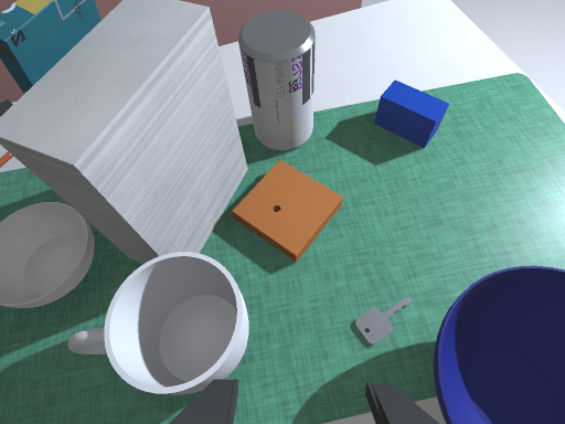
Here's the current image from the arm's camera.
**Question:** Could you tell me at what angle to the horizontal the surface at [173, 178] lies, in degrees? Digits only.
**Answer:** 90

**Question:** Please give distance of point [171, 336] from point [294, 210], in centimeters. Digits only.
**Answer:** 15.3

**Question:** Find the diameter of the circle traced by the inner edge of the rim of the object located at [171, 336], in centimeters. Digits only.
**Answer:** 8.5

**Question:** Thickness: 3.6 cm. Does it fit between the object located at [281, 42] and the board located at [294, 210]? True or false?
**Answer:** false

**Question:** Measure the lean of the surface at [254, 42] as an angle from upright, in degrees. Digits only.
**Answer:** 89

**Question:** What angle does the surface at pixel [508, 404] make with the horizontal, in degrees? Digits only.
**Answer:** 0

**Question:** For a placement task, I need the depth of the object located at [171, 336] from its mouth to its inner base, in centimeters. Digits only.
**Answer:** 7.3

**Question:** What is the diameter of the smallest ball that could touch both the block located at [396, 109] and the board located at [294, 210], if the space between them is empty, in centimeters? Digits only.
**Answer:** 11.1

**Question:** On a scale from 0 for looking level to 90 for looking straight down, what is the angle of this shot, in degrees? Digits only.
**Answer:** 61

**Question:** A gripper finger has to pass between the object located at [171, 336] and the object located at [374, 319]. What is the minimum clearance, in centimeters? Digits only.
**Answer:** 8.9

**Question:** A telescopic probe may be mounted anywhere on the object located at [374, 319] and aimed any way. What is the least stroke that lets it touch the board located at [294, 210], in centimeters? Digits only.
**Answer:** 7.2

